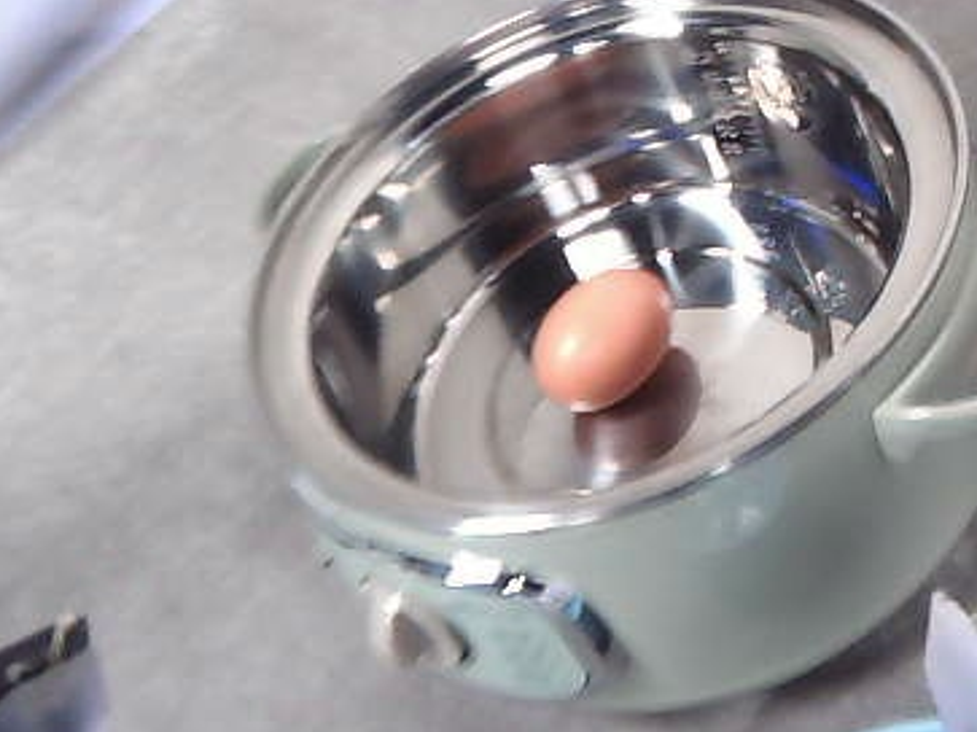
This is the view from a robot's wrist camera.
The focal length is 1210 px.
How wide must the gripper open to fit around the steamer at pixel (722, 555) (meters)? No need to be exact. About 0.23m
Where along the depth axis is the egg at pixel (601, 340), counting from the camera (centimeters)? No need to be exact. About 41cm
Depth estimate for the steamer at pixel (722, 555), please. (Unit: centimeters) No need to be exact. About 33cm
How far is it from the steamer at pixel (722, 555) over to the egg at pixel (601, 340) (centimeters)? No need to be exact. About 11cm
